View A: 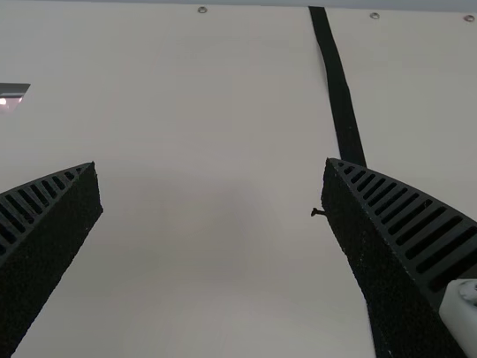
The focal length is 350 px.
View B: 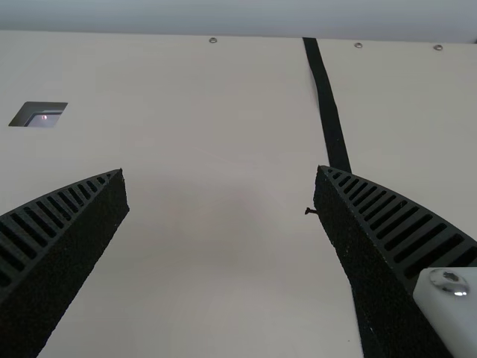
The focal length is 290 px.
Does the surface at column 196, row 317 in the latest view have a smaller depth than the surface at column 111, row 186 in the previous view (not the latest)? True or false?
True.
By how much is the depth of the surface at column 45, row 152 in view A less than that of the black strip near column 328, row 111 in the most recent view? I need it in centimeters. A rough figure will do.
6 cm.
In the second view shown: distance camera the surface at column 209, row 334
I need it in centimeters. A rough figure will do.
24 cm.
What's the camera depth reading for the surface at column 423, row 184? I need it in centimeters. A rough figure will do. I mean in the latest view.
34 cm.
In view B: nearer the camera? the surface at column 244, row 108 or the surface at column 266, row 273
The surface at column 266, row 273.
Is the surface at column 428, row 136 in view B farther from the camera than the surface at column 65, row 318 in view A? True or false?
True.
